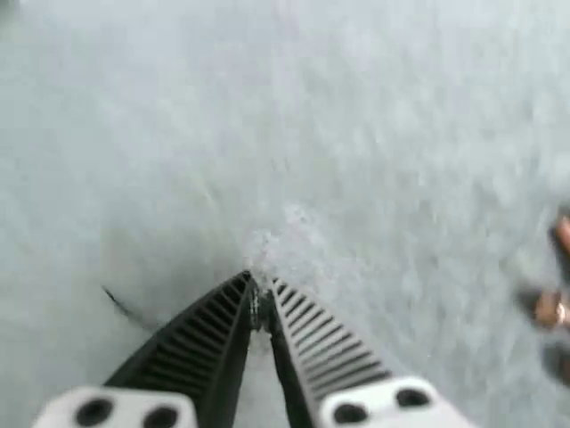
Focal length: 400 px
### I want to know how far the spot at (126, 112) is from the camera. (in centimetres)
The estimated depth of the spot at (126, 112) from the camera is 28.7 cm.

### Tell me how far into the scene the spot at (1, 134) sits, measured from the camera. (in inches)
The spot at (1, 134) appears at a camera distance of 11.7 in.

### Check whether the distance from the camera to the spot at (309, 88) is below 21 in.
Yes.

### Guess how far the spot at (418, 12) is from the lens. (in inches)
Looking through the camera, the spot at (418, 12) is about 11.1 in away.

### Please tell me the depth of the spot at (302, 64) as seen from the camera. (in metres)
From the lens, the spot at (302, 64) is about 0.279 m away.

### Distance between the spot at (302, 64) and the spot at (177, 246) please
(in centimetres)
The estimated distance from the spot at (177, 246) to the spot at (302, 64) is 15.1 cm.

